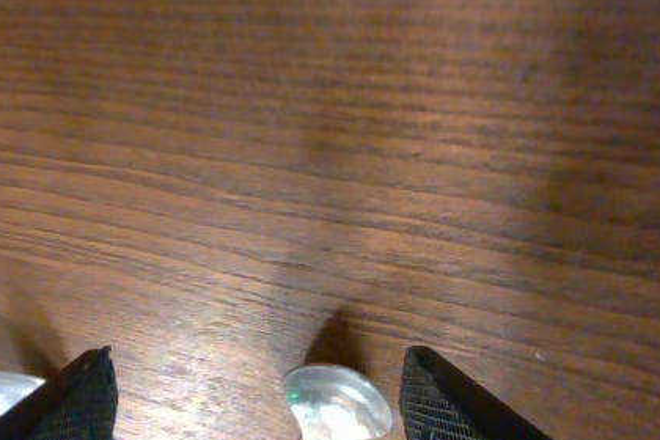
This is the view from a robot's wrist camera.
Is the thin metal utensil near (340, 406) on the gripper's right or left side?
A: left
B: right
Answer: B
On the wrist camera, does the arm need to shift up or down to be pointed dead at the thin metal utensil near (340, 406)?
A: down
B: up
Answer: A
